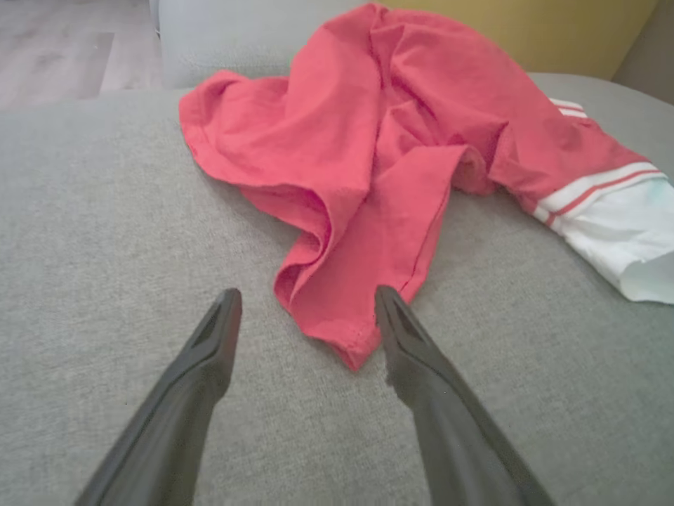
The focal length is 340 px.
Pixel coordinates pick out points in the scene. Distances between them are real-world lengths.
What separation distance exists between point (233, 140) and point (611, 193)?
262mm

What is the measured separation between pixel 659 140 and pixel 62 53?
2.15 meters

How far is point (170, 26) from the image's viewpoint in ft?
2.25

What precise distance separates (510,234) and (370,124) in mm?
108

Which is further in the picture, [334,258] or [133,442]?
[334,258]

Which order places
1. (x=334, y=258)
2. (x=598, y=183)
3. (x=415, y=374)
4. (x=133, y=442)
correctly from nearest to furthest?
(x=133, y=442), (x=415, y=374), (x=334, y=258), (x=598, y=183)

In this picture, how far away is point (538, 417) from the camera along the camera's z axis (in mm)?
147

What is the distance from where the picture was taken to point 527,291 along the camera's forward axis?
18.7cm

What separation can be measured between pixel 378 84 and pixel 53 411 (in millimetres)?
270

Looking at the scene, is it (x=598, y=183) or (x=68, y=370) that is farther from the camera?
(x=598, y=183)

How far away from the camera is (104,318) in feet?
0.46

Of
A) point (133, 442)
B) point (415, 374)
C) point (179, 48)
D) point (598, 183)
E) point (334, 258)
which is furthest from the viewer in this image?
point (179, 48)

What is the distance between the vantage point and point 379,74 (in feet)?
0.90

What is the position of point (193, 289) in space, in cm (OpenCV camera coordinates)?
(-6.8, 1.7, 15.6)

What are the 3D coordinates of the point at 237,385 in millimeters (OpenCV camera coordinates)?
(-40, 53, 132)

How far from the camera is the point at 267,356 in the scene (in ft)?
0.46

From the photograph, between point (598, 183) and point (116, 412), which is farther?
point (598, 183)

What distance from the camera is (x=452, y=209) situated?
0.719 feet

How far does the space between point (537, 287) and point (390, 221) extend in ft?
0.28

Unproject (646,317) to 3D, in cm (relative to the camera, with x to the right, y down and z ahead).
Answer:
(16.7, 3.5, 19.1)

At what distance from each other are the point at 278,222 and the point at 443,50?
177mm

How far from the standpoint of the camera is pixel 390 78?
27.2 cm

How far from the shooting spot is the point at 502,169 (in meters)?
0.21
